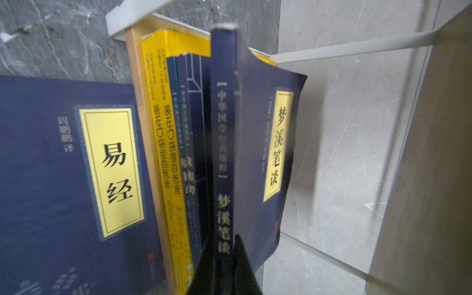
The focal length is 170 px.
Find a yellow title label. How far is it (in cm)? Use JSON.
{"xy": [107, 124], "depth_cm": 11.8}
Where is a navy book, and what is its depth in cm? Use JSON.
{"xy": [81, 244], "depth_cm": 11.8}
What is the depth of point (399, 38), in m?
0.164
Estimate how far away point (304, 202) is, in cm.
40.4
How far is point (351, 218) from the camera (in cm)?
35.1
